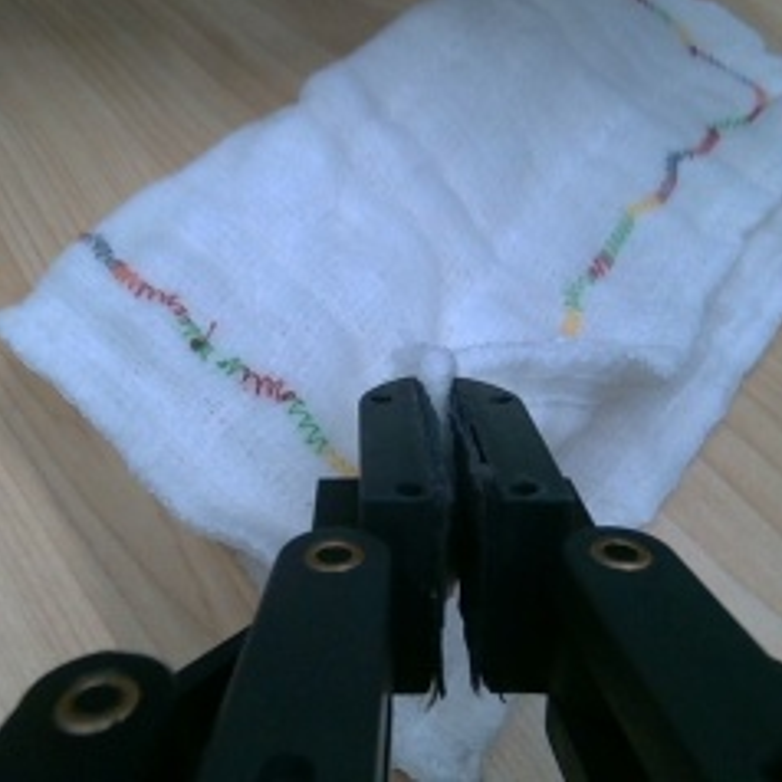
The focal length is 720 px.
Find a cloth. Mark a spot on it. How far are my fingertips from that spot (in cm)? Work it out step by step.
Where the fingertips would meet: pixel (433, 429), depth ≈ 11.2 cm
Cloth: pixel (455, 208), depth ≈ 18.0 cm
Ahead = object depth - fingertip depth = 18.0 - 11.2 = 6.8 cm
Right of the fingertips ≈ 1.1 cm
Down from the fingertips ≈ -5.2 cm
Total distance = √(ahead² + right² + down²) = √(6.8² + 1.1² + (-5.2)²) = 8.6 cm
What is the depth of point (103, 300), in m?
0.150
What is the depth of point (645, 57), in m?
0.229
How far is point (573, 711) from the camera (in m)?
0.069
